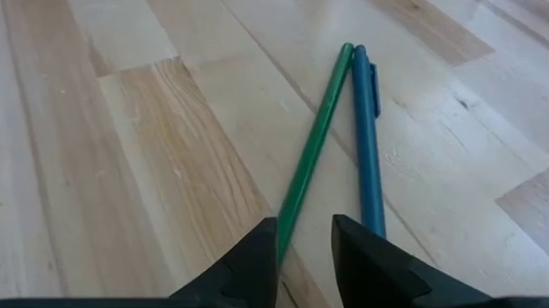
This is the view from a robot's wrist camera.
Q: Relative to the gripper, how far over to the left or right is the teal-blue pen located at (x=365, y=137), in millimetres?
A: Right: 33 mm
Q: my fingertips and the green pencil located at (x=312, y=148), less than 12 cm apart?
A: Yes
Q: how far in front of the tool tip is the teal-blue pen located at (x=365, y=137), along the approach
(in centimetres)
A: 5.7 cm
